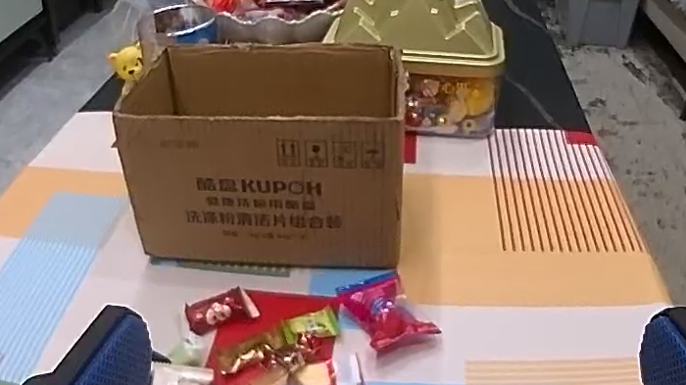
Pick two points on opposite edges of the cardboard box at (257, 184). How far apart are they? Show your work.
Physical size ≈ 20.2 cm
Edges: (255, 263), (261, 46)
Apparent size = √((261 - 255)² + (263 - 46)²) = 217 px
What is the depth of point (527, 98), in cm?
79.4
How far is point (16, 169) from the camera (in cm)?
131.1
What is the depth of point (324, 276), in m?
0.509
